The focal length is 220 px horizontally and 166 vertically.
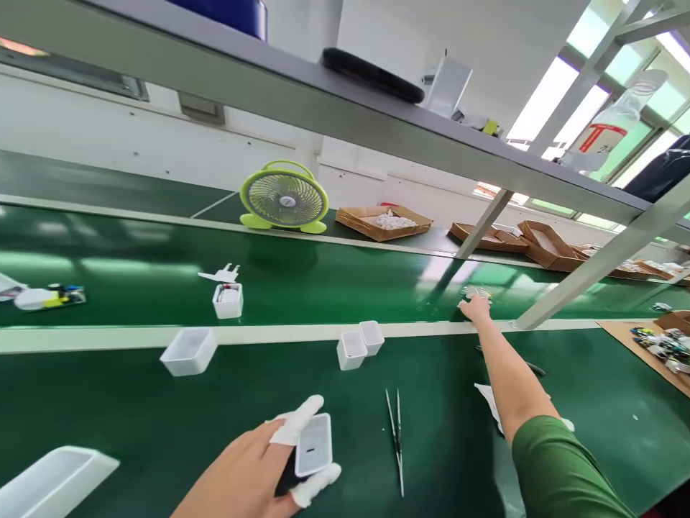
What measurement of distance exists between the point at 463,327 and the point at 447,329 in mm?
40

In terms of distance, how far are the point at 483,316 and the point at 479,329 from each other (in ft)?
0.129

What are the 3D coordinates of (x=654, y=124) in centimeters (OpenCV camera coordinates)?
(284.9, -174.1, 131.3)

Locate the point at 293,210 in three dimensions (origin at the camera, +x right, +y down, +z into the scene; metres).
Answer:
(-0.139, -0.194, 0.777)

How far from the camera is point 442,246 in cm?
92.7

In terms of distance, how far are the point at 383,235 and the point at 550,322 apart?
2.247 ft

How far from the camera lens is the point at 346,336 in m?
0.387

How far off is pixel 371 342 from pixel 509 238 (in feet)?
3.944

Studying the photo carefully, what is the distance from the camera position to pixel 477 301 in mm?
488

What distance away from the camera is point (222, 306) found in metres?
0.465

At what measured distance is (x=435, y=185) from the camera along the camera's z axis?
1852 millimetres

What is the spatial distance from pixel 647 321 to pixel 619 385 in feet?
2.035

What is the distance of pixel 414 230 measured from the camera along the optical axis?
944 millimetres

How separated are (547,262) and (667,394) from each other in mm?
758

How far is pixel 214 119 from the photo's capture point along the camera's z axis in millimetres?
1755

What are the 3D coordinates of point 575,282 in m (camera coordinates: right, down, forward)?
(0.484, 0.065, 0.350)

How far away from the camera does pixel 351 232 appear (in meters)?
0.932

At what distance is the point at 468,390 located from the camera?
33.3 centimetres
